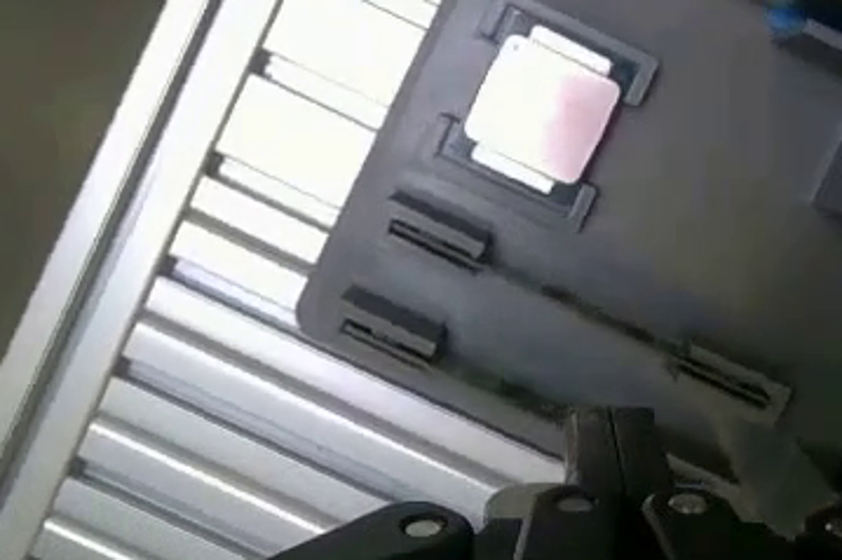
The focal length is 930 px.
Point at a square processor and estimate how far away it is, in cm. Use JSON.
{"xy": [549, 94], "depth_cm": 30.1}
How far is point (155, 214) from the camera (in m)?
0.33
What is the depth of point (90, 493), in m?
0.33
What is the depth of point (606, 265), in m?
0.32
